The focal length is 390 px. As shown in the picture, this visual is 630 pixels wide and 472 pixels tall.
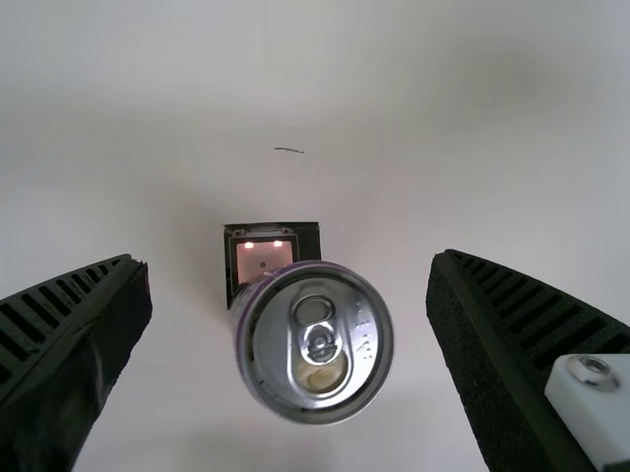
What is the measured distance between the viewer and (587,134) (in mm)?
371

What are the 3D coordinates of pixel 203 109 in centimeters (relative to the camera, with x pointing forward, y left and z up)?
(28.4, 8.3, 8.9)

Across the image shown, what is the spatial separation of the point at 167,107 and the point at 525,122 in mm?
312

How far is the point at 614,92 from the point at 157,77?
434 millimetres

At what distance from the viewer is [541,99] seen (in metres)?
0.362

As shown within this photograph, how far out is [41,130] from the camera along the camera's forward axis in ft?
0.839

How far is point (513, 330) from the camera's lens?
82 millimetres

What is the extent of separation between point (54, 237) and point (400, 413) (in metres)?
0.277

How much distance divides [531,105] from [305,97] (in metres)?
0.218

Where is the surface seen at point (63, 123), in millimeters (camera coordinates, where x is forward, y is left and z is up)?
(260, 172, 73)

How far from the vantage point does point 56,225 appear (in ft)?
0.825

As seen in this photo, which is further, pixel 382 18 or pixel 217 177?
pixel 382 18

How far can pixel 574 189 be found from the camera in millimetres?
360

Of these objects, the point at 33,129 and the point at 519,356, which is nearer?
the point at 519,356

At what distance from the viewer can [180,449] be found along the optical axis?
0.835 ft

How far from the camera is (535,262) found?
1.115 ft

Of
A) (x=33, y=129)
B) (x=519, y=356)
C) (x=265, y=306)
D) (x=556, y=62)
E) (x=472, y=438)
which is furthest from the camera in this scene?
(x=556, y=62)
